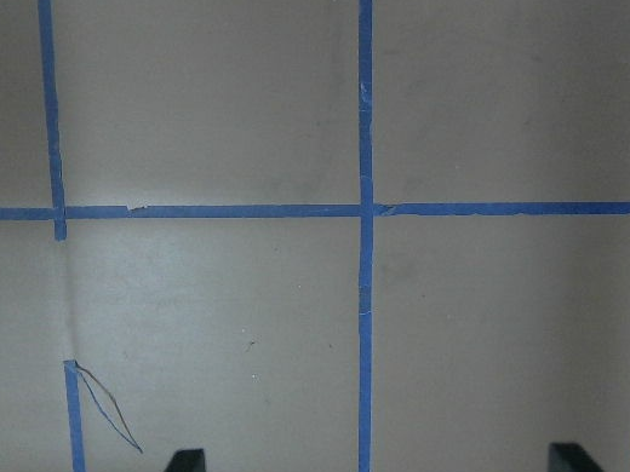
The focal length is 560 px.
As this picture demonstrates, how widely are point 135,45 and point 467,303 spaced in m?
0.330

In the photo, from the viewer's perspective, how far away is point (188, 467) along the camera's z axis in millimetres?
132

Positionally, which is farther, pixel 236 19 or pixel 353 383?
pixel 353 383

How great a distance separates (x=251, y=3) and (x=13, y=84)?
194 millimetres

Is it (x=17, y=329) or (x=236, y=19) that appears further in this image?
(x=17, y=329)

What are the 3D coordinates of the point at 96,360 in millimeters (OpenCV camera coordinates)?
(-183, 104, 473)

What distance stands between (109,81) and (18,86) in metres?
0.071

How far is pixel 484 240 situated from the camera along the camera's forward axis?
0.449m

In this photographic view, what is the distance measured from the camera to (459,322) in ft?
1.504

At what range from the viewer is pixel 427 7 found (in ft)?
1.405

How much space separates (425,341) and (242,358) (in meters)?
0.153

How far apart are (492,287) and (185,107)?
28.3cm

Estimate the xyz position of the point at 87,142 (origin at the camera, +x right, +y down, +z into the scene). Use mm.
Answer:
(-178, -73, 450)

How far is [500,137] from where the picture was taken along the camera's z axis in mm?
438

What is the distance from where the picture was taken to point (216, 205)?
45.3 cm

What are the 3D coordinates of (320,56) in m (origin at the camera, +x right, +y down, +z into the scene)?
(0.004, -0.137, 0.436)

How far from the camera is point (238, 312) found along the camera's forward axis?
18.27 inches

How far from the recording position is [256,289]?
0.461 metres

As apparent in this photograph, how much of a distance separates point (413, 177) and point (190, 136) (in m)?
0.178

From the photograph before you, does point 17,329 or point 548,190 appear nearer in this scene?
point 548,190

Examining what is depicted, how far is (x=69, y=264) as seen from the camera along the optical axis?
0.463m
